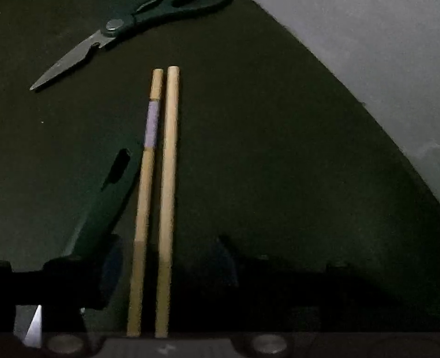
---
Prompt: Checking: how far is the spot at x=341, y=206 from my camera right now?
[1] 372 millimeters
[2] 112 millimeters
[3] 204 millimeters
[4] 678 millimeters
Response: 3

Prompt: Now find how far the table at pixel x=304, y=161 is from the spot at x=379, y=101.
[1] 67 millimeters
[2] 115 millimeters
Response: 1

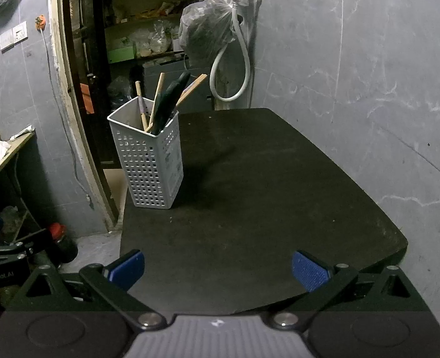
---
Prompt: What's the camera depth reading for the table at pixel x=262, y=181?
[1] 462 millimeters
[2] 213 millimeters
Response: 1

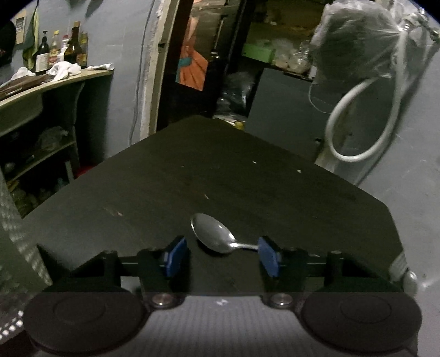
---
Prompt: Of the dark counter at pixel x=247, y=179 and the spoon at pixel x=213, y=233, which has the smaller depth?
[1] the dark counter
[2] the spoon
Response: 2

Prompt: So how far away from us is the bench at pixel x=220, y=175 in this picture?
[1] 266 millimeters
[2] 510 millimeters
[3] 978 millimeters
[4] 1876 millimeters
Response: 1

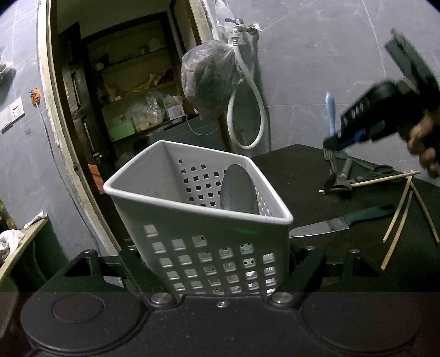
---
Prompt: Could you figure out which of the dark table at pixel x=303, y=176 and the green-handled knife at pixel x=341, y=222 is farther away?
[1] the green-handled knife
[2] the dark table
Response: 2

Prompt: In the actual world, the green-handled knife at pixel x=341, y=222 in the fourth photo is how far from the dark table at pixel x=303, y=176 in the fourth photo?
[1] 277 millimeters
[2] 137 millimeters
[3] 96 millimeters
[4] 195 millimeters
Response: 4

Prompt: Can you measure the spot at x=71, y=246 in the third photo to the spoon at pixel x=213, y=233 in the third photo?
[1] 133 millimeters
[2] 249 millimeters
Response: 1

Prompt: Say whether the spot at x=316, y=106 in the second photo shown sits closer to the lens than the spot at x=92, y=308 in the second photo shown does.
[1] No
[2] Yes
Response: 1

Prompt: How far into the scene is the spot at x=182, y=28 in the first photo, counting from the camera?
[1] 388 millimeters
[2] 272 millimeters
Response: 2

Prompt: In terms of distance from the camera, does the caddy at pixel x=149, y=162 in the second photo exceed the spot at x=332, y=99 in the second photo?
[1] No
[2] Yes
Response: 1

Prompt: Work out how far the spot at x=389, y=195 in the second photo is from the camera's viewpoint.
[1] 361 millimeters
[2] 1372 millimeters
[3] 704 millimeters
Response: 1

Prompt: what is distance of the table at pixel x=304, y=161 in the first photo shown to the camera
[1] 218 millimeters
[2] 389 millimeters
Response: 1

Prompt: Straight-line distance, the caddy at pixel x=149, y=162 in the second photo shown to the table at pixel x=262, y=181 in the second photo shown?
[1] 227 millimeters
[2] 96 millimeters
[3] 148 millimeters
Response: 1

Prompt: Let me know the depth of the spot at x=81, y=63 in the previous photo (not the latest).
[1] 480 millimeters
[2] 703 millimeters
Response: 2

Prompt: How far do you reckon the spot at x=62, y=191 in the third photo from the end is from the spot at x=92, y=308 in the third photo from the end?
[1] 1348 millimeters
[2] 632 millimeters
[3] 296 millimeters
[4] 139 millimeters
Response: 1

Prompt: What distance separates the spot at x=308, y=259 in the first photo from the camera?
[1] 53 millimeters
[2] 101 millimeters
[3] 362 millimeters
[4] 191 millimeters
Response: 4

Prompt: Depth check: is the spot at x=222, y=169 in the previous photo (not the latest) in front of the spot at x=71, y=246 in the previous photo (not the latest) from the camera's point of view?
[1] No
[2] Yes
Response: 1

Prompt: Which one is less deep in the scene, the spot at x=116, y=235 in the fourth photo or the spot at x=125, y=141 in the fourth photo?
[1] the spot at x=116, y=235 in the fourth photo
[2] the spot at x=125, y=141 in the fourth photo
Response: 1

